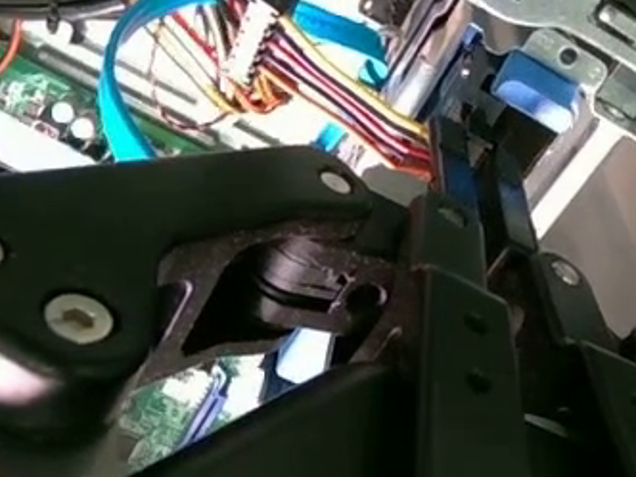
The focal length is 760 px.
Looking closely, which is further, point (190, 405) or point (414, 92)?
point (190, 405)

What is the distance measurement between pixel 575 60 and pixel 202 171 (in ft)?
0.261

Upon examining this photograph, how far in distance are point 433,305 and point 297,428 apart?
0.079 feet

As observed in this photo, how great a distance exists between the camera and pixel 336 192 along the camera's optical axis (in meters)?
0.110

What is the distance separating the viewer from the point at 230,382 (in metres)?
0.385

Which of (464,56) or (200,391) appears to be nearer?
(464,56)

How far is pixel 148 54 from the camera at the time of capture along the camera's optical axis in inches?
12.36

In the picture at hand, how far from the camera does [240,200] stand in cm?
9.9

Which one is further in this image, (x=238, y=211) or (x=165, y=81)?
(x=165, y=81)

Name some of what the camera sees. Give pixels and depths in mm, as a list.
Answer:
- blue rail [533, 87]: 142 mm

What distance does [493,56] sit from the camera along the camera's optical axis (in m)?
0.149

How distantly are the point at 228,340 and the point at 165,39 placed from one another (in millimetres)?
224

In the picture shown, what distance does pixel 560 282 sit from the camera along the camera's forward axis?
12.0cm

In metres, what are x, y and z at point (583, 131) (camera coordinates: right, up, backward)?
(0.056, 0.023, -0.154)

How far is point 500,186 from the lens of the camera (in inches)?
5.57

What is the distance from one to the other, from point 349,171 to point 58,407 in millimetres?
60

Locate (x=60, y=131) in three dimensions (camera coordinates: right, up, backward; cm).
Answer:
(-10.4, 4.4, -32.4)

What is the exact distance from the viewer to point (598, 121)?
14.9 centimetres
